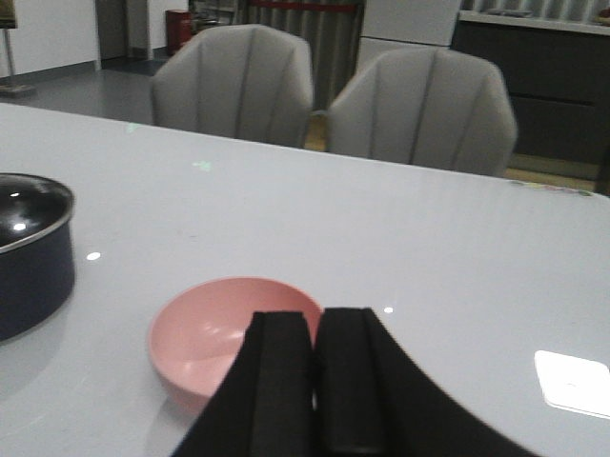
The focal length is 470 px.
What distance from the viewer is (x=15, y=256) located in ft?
1.225

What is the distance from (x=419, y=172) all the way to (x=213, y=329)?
56.6cm

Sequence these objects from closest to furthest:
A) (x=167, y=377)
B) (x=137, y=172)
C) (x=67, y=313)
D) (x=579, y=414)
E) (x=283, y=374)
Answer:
1. (x=283, y=374)
2. (x=167, y=377)
3. (x=579, y=414)
4. (x=67, y=313)
5. (x=137, y=172)

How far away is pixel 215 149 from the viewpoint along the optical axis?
894mm

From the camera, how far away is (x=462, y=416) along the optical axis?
0.252ft

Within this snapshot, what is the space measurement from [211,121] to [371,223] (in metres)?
0.822

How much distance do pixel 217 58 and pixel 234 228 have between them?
32.69 inches

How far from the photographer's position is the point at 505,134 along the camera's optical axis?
1091 mm

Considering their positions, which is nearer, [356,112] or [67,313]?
[67,313]

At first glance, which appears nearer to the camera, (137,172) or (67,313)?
(67,313)

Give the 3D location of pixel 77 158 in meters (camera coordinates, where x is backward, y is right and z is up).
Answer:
(-0.805, -0.396, 0.103)

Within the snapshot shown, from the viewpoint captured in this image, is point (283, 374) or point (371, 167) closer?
point (283, 374)

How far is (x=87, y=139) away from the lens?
90.0 centimetres

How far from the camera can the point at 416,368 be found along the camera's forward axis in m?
0.091

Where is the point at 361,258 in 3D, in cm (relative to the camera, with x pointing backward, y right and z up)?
(-57.5, 6.5, -4.9)

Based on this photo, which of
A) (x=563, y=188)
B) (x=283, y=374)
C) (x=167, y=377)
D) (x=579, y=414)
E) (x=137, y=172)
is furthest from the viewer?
(x=563, y=188)

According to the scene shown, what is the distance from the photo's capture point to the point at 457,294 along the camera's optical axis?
520 mm

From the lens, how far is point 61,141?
2.883 feet

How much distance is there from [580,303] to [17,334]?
568 mm

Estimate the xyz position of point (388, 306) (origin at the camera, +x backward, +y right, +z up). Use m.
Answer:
(-0.491, 0.084, -0.092)

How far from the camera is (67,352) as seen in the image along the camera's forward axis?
400 mm

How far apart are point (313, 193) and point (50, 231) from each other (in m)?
0.414

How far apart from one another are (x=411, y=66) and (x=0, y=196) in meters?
1.028
